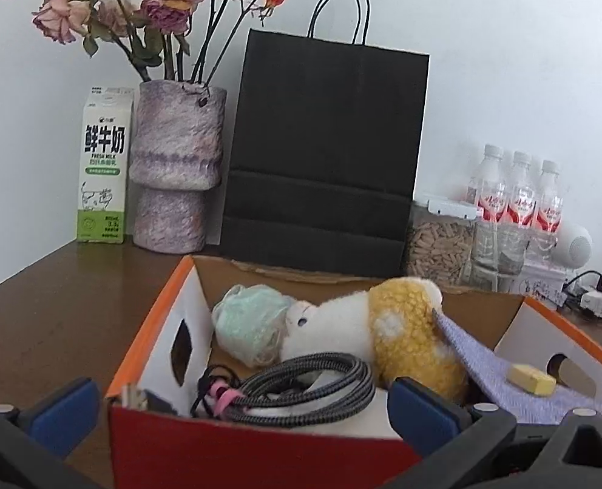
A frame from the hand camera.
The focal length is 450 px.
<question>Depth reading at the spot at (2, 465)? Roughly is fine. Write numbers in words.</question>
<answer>Six centimetres.</answer>
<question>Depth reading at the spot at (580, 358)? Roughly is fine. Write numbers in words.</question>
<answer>Thirty-one centimetres.</answer>
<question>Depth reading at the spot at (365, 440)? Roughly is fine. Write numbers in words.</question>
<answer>Sixteen centimetres.</answer>
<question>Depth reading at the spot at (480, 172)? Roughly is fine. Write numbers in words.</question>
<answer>Sixty-nine centimetres.</answer>
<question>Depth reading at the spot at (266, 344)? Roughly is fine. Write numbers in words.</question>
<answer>Thirty-two centimetres.</answer>
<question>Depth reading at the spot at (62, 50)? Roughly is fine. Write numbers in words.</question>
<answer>Sixty-four centimetres.</answer>
